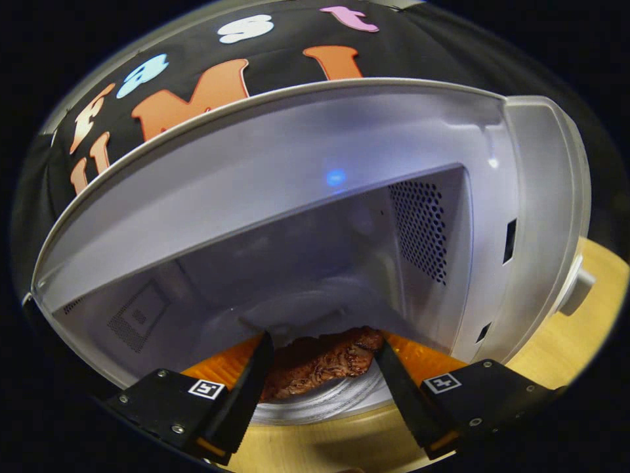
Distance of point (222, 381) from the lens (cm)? Approx. 7.4 centimetres.
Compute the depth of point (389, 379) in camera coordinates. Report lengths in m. Approx. 0.095 metres.
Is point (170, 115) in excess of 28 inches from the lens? No.
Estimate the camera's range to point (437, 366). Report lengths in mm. Approx. 77 millimetres.
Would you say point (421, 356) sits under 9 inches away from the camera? Yes.
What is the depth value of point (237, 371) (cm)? Approx. 8.7 centimetres.
